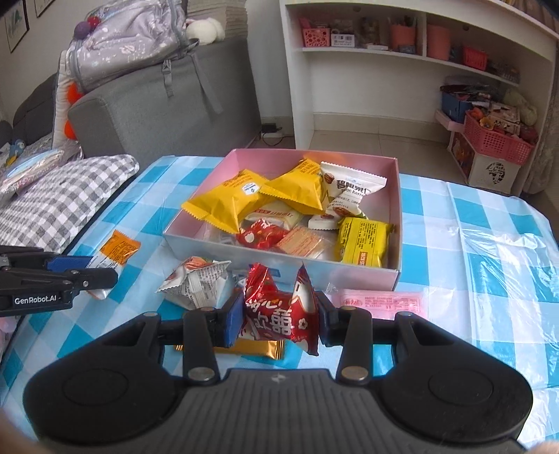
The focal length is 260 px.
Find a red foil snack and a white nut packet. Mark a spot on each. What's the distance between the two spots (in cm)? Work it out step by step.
Red foil snack: pixel (262, 235), depth ≈ 26.4 cm
White nut packet: pixel (195, 286), depth ≈ 21.4 cm
Offset across the image ≈ 7.1 cm
Depth offset = 26.4 − 21.4 = 5.0 cm
Total distance = √(offset across the image² + depth offset²) = √(7.1² + 5.0²) = 8.7 cm
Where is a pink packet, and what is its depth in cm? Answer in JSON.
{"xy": [383, 305], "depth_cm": 20.1}
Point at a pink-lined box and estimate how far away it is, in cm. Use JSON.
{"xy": [377, 209], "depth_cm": 32.1}
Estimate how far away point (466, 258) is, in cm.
24.6
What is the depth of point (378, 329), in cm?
8.7
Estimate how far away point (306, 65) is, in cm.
90.2
